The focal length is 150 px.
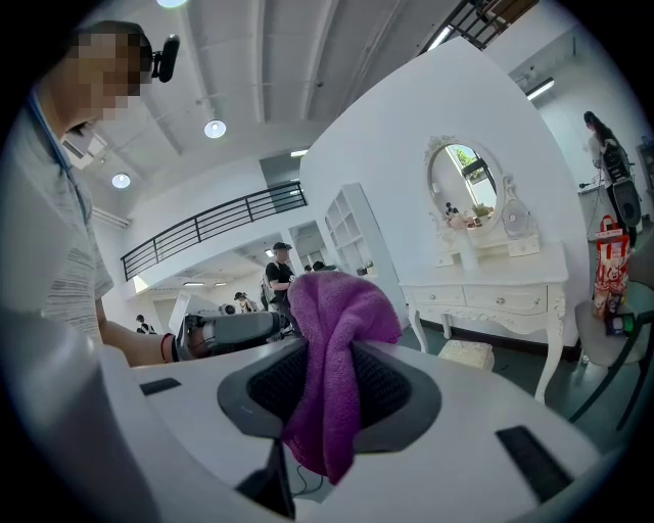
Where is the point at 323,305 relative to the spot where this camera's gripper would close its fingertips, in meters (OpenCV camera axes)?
(0.002, -0.021, 0.006)

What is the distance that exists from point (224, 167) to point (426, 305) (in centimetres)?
545.6

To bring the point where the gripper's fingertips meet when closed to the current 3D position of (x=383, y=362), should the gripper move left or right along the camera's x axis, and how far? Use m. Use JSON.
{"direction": "right", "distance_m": 0.037}

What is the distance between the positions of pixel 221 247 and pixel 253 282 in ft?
7.506

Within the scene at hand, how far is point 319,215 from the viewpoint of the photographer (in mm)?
3496

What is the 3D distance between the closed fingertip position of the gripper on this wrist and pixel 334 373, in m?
0.030

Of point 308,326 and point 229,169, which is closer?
point 308,326

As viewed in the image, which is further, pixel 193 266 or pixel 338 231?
pixel 193 266

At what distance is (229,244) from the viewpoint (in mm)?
3430

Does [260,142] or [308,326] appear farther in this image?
[260,142]

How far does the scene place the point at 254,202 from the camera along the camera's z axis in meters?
3.759

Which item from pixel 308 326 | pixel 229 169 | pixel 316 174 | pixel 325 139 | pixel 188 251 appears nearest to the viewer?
pixel 308 326

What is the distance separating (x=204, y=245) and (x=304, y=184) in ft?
9.857

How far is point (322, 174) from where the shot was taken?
256.1cm

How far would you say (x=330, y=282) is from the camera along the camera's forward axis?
124 millimetres

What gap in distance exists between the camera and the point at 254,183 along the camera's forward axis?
3792mm

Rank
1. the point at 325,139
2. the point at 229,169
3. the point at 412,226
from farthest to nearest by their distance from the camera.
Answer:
the point at 229,169 → the point at 325,139 → the point at 412,226

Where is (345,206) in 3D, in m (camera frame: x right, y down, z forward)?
(0.196, -0.682, 1.828)

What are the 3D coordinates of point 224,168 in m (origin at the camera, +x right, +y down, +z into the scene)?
(-3.045, -2.724, 3.533)

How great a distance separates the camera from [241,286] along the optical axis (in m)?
5.250

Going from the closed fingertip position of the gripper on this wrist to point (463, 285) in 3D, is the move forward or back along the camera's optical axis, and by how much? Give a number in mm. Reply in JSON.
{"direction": "forward", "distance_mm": 527}

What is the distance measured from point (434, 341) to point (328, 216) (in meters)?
2.163

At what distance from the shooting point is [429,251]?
1193 mm

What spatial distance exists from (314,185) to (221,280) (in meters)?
4.608

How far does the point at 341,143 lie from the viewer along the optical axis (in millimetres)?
1703

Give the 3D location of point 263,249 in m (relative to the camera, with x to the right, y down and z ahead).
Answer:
(-2.040, -0.385, 4.489)

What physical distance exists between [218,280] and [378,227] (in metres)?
5.636
